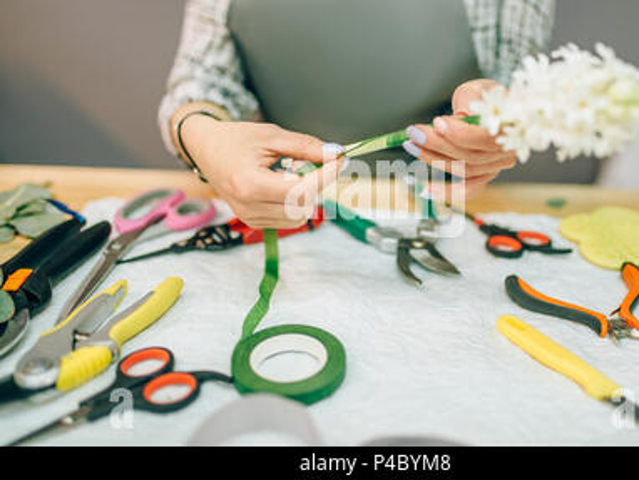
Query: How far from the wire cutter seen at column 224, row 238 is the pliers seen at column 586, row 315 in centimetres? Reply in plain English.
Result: I get 29.5 cm.
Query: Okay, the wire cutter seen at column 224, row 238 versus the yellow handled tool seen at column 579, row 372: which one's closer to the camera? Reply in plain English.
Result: The yellow handled tool is closer to the camera.
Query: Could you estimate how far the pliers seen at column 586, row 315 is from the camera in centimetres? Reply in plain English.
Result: 50.1 cm, roughly.
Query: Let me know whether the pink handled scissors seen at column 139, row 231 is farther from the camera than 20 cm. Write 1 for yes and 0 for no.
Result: 1
